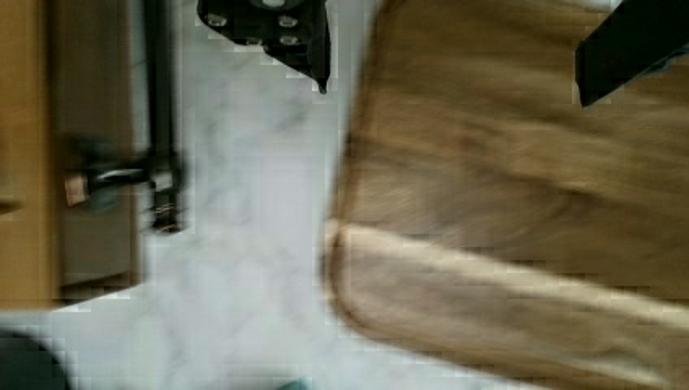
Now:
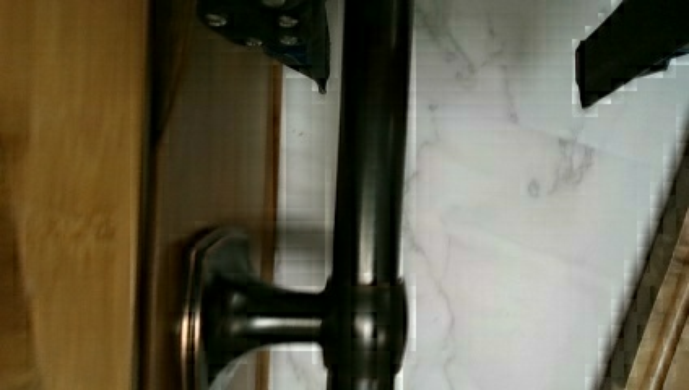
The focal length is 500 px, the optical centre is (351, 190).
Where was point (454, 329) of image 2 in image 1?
[245, 205]
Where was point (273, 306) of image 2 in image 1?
[119, 165]
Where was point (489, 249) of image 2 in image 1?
[261, 159]
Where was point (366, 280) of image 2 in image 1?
[161, 149]
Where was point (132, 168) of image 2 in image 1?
[46, 90]
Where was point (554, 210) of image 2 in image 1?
[293, 135]
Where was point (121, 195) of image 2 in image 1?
[42, 101]
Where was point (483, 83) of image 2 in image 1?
[251, 70]
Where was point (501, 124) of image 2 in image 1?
[262, 91]
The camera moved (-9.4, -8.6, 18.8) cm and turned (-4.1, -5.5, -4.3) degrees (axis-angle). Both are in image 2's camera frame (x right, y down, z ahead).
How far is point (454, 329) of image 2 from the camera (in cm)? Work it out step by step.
In image 1: (245, 205)
Lens distortion: small
Corrected for the turn = (245, 205) rotated by (4.1, 5.5, 4.3) degrees = (295, 163)
Disparity in y = 163 - 329 = -166 px
Pixels from centre = 163 - 190 = -27 px
Depth = (focal length * move down - pixels from centre * move ahead) / disparity = (500 * (-8.6) - (-27) * 18.8) / (-166) = (-4300 - (-507.6)) / (-166) = -3792.4 / (-166) = 22.8 cm
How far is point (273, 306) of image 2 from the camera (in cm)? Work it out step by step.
In image 1: (119, 165)
Lens distortion: small
Corrected for the turn = (119, 165) rotated by (4.1, 5.5, 4.3) degrees = (177, 116)
Disparity in y = 116 - 306 = -190 px
Pixels from centre = 116 - 190 = -74 px
Depth = (focal length * move down - pixels from centre * move ahead) / disparity = (500 * (-8.6) - (-74) * 18.8) / (-190) = (-4300 - (-1391.2)) / (-190) = -2908.8 / (-190) = 15.3 cm
